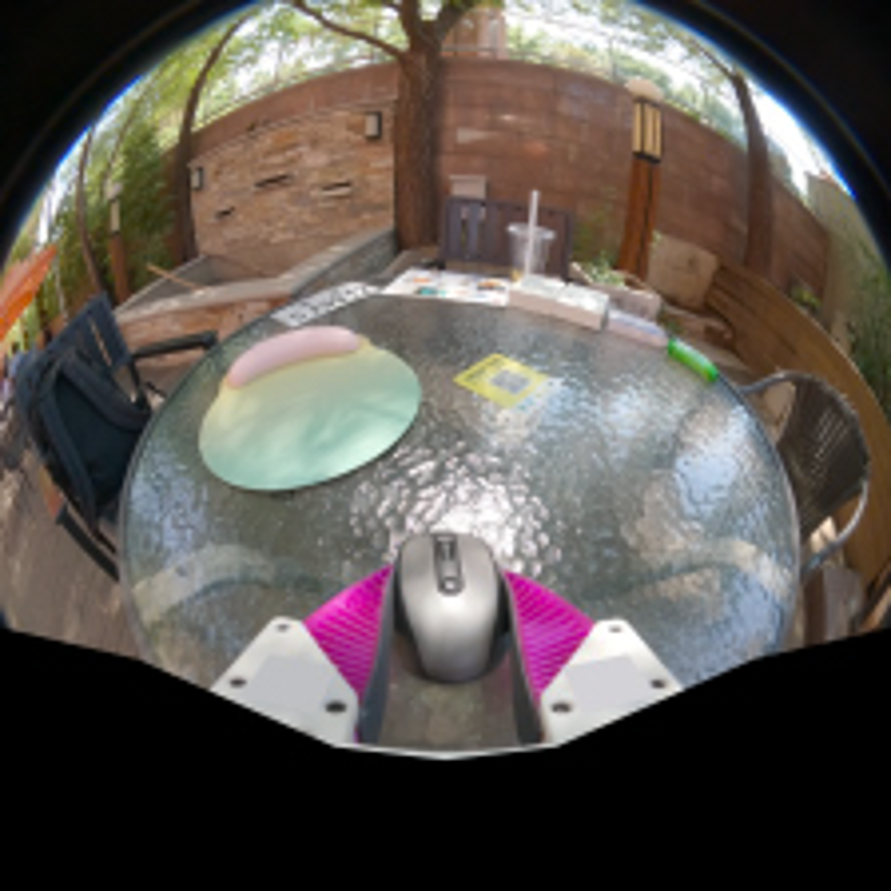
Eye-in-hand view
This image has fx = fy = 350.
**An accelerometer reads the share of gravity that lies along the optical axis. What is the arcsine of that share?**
~44°

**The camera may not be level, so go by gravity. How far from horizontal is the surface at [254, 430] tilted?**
~1°

